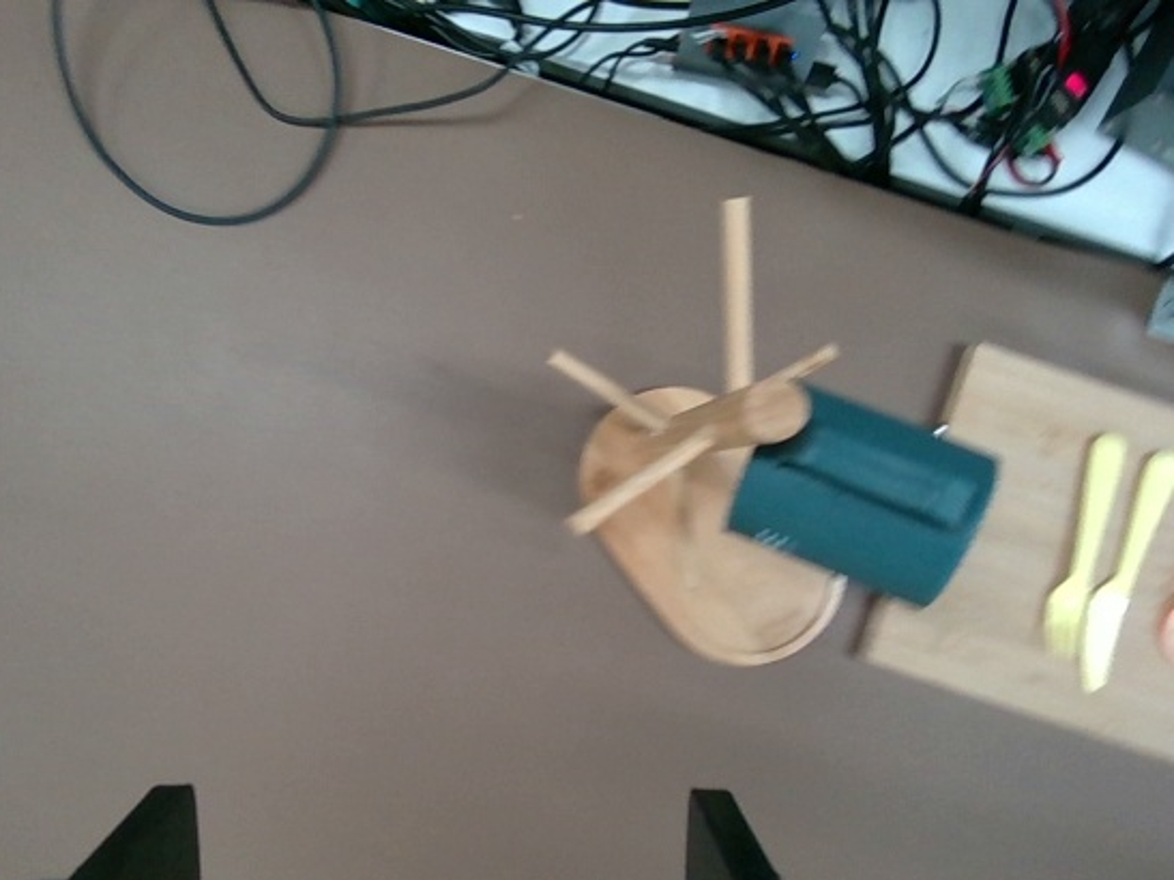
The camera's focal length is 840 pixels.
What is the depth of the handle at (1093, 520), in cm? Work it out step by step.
Real size ≈ 10.2 cm
Opposite edges: (1082, 577), (1111, 434)
Size in pixels = √((1111 - 1082)² + (577 - 434)²) = 146 px
Distance from the camera = focal length × real size / size in pixels = 840 × 10.2 / 146 = 58.7 cm
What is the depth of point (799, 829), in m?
0.611
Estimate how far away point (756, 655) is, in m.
0.597
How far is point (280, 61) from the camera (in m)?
0.591
